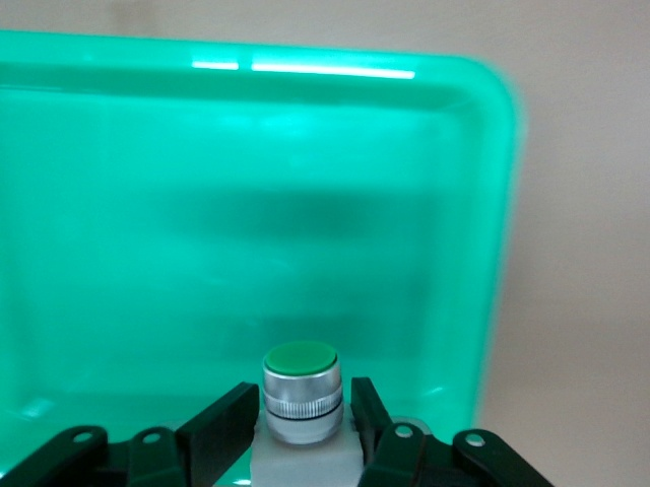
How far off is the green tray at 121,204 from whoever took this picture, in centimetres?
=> From the lens, the green tray at 121,204 is about 23.5 centimetres away.
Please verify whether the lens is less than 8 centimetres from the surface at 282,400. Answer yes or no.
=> no
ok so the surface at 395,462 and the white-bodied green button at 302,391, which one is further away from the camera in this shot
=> Between the surface at 395,462 and the white-bodied green button at 302,391, the more distant from the lens is the white-bodied green button at 302,391.
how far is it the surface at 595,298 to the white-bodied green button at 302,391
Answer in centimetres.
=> The segment joining the surface at 595,298 and the white-bodied green button at 302,391 has a length of 23.0 centimetres.
